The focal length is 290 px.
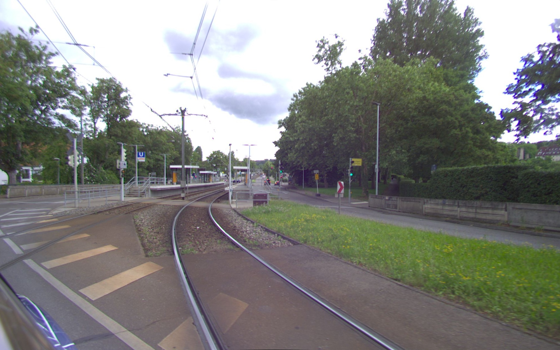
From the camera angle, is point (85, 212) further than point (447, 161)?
No

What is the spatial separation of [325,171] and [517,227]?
50.5 meters

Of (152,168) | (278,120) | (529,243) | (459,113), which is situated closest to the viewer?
(529,243)

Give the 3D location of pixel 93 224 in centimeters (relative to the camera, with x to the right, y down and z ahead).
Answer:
(-600, 162, 958)

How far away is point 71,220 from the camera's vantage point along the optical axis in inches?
410

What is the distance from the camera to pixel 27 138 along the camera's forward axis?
1020 inches

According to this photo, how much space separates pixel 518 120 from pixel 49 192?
36.3 m

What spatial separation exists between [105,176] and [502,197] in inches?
1796

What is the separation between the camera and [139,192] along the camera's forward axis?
90.9 ft

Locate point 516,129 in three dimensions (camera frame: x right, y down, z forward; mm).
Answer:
(14192, -2567, 17154)

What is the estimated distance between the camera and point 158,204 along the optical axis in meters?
19.0

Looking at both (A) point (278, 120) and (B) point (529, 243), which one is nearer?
(B) point (529, 243)

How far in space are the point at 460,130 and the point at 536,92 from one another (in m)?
6.28

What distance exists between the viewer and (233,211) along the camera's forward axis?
1382cm

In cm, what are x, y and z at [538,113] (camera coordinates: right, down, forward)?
(1392, -313, 1539)

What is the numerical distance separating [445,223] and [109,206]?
1770cm

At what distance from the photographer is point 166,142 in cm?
6655

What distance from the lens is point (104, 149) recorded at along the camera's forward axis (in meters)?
41.3

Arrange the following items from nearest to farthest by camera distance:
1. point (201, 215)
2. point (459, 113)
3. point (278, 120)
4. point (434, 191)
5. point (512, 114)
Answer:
point (201, 215) < point (512, 114) < point (434, 191) < point (459, 113) < point (278, 120)

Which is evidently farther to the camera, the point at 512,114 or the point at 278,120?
the point at 278,120

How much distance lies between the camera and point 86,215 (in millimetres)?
11899

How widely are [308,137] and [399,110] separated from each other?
833cm

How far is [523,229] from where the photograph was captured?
1059cm
